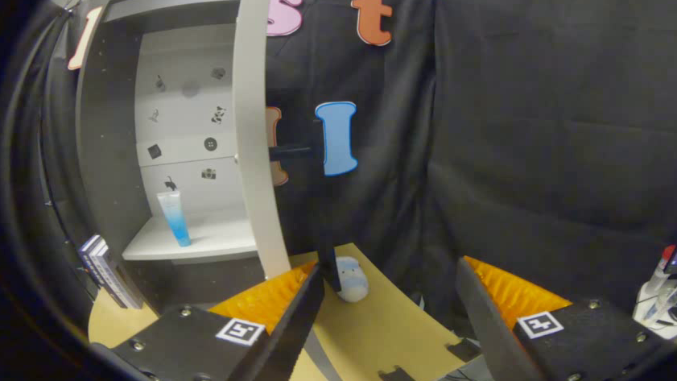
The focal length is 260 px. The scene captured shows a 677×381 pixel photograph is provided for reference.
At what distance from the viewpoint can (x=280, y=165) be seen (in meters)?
0.98

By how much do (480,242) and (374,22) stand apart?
3.783 ft

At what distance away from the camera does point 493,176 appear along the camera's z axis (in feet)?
2.73

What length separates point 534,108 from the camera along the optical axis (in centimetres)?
63.0

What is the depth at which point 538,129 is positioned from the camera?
63.1 cm

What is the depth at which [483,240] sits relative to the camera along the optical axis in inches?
35.52

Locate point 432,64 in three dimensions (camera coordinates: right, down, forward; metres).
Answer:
(0.411, -0.657, 1.018)

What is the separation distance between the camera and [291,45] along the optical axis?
0.84 meters

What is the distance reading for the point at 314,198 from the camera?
3.470 feet

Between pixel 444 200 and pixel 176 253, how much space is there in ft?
3.27

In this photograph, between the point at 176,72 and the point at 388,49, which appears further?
the point at 388,49

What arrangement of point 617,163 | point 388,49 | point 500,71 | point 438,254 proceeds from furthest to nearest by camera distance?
point 438,254
point 388,49
point 500,71
point 617,163

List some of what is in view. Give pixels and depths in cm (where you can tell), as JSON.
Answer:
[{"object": "blue tube", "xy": [174, 217], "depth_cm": 45.9}, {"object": "white cabinet door", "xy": [251, 128]}, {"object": "white shelf", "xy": [207, 241], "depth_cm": 50.1}, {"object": "dark grey cabinet", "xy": [110, 168]}]

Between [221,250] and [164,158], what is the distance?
0.37 m

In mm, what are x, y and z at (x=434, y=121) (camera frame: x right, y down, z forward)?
(419, -351, 1074)

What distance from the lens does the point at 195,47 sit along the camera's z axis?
57.2cm

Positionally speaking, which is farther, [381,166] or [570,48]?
[381,166]

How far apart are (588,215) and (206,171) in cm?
110.4
